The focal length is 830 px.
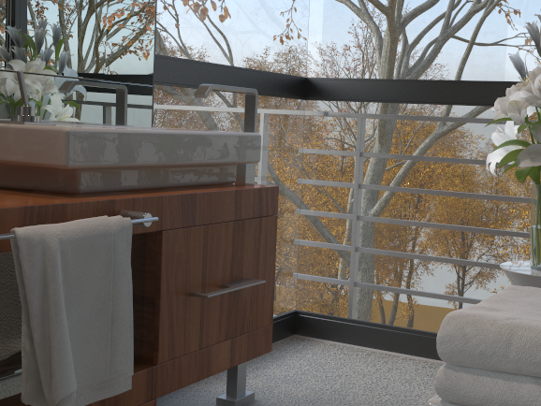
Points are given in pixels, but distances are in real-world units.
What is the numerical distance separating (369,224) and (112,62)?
14.7 metres

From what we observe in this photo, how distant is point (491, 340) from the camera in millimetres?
1095

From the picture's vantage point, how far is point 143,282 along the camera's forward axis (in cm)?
199

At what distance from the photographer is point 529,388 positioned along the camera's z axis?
1.07 m

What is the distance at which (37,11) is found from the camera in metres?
2.17

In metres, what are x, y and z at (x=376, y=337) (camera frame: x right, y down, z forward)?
(0.43, 0.54, 3.32)

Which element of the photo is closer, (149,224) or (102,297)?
(102,297)

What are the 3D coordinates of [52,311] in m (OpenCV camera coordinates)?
(-0.39, 0.20, 1.55)

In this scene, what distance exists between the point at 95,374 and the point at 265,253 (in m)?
0.77

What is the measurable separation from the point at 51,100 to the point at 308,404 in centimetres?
122

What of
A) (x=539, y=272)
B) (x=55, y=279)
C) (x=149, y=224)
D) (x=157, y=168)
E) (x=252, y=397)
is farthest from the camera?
(x=252, y=397)

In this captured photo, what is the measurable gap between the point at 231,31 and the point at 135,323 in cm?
364

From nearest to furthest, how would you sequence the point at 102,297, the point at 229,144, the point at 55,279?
the point at 55,279, the point at 102,297, the point at 229,144

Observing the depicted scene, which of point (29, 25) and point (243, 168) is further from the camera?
point (243, 168)

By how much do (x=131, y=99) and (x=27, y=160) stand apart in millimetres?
733

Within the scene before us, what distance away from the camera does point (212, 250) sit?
7.00ft

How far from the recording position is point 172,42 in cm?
487

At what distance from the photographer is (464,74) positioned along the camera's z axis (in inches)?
208

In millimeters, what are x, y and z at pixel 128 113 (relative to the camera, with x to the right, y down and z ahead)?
(-419, -266, 2513)

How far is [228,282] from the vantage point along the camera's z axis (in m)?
2.21

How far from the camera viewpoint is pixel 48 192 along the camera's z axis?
1.90 meters

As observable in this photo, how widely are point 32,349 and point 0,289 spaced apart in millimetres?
149

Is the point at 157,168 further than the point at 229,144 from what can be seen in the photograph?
No
